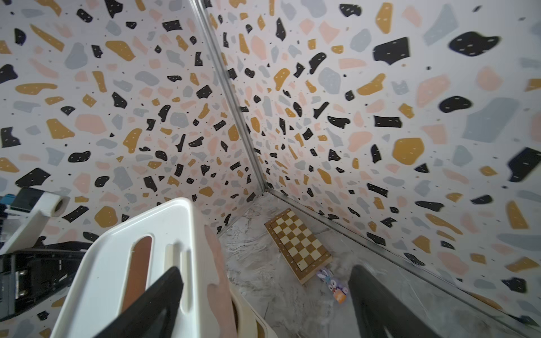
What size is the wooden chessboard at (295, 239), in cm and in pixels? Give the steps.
True size: about 23.3 cm
Endpoints: (278, 215), (317, 270)
Size in pixels = sqrt((317 - 278)^2 + (270 - 215)^2) = 67 px
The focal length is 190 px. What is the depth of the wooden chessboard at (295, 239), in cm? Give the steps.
Distance = focal length * true size / size in pixels = 190 * 23.3 / 67 = 66.1 cm
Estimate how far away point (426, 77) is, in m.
0.31
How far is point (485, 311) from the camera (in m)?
0.43
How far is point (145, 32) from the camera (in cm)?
53.8
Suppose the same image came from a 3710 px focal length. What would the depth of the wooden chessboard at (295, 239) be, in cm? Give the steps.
Distance = focal length * true size / size in pixels = 3710 * 23.3 / 67 = 1290.2 cm
